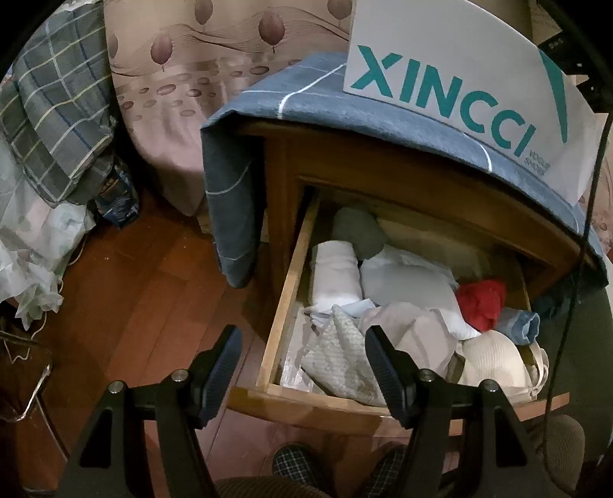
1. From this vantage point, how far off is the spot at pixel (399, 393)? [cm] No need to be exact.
Somewhere near 7 cm.
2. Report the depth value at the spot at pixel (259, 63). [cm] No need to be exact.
36 cm.
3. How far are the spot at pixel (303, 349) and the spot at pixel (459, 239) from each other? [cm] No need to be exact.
I get 34 cm.
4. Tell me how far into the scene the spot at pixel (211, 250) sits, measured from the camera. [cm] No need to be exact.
The depth is 65 cm.
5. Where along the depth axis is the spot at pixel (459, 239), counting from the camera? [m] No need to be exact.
Looks like 0.37 m.
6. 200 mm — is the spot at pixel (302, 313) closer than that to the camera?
no
